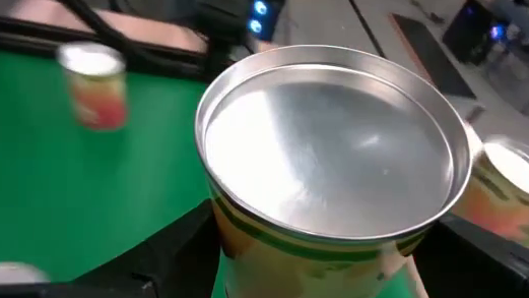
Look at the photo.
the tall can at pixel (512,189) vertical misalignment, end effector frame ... 54 mm down.
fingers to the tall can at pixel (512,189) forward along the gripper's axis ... 136 mm.
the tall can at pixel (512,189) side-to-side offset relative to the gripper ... 160 mm right.
